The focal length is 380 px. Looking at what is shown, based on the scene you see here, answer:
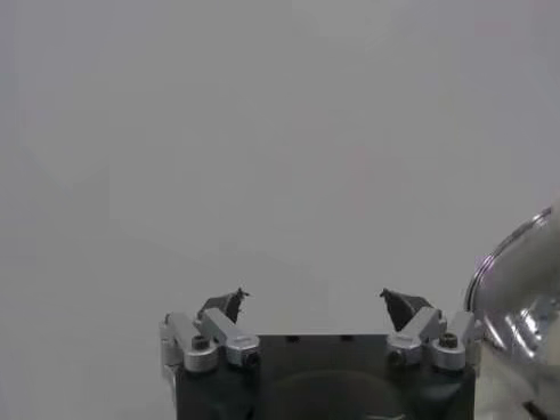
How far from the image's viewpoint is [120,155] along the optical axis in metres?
0.596

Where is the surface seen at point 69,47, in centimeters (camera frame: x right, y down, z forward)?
(-32.0, -24.6, 57.7)

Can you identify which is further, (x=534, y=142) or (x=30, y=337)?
(x=30, y=337)

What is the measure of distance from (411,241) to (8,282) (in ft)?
2.197

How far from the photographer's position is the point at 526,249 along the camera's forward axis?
40.2cm

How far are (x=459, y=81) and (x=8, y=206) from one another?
29.22 inches

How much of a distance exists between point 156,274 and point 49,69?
1.168 ft

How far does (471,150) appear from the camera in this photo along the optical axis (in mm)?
579

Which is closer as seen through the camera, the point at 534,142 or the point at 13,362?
the point at 534,142

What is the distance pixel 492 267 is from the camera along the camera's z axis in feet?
1.280

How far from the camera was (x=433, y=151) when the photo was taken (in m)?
0.585

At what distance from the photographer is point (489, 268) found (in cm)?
38.9

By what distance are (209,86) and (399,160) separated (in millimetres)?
321

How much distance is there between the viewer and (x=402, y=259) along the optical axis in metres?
0.605

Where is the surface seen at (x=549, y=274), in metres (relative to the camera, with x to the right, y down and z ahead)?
(0.288, 0.069, 0.387)

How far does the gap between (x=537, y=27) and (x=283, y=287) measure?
22.13 inches

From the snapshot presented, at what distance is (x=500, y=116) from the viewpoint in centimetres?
56.9

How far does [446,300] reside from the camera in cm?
60.6

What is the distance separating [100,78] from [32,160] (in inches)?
6.67

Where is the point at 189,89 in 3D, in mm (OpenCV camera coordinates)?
(-139, -186, 585)
